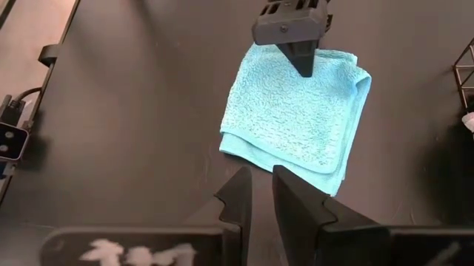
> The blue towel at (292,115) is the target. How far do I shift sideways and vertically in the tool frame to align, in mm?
55 to the right, 25 down
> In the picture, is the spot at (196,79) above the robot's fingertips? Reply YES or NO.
YES
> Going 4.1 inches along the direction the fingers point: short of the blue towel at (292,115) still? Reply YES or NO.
YES
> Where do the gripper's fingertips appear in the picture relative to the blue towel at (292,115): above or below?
below
